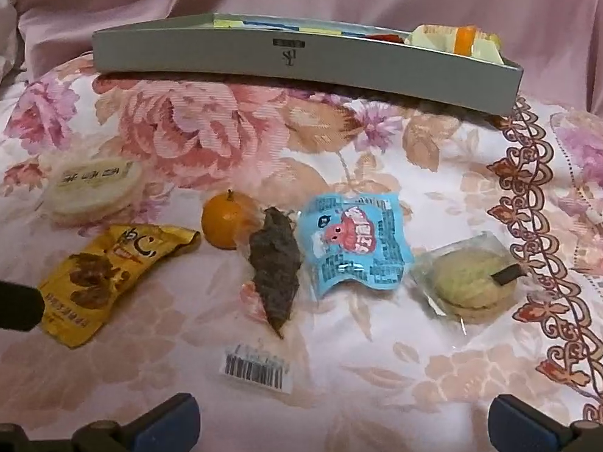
If your gaze crosses the photo side to side and lands on the pastry earlier than the dark snack, which edge is it heading toward, left or right?
left

If this image were rotated a full 360 degrees, on which side of the dark snack would the pastry be, left or right?
right

